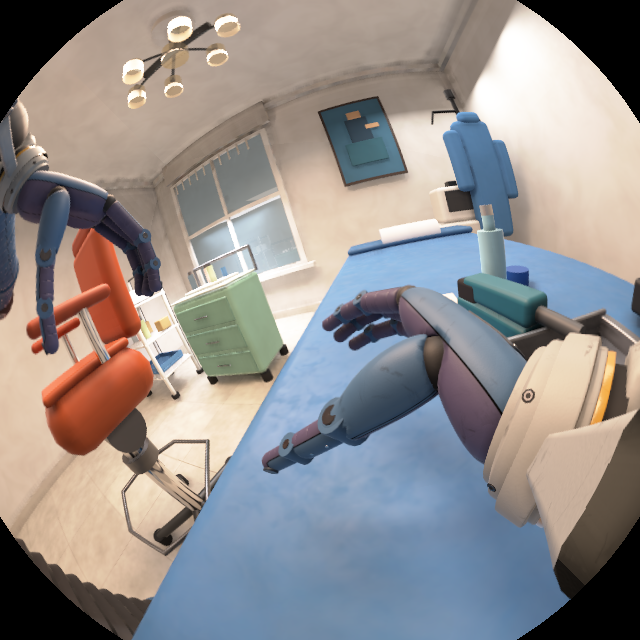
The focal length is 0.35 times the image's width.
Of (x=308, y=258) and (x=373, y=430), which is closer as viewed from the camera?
(x=373, y=430)

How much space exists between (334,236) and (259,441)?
2.654 metres

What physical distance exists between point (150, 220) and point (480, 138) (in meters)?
4.437

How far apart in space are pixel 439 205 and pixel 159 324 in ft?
9.378

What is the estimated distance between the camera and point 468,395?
0.057m

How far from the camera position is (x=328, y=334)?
0.502 metres

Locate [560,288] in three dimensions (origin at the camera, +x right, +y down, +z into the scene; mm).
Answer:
(575, -75, 317)

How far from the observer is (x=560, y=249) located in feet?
3.462

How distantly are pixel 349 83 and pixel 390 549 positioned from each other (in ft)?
11.490

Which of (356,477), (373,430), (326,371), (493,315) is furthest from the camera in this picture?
(326,371)

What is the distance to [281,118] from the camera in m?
2.054

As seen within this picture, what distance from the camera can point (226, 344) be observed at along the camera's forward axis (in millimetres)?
1646

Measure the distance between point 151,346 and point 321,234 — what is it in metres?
2.822

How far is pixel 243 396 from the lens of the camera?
5.348 ft

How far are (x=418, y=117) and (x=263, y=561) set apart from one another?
3315 millimetres

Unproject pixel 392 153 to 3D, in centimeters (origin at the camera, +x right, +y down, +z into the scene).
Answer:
(81.5, -187.1, 197.4)

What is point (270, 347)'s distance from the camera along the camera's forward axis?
6.062ft

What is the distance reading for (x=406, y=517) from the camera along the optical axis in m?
0.126

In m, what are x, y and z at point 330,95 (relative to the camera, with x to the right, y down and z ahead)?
(0.130, -2.776, 1.813)

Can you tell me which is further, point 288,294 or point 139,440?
point 288,294

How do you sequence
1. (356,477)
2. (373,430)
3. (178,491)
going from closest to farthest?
1. (373,430)
2. (356,477)
3. (178,491)

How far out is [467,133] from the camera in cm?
115.2

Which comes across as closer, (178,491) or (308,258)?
(178,491)
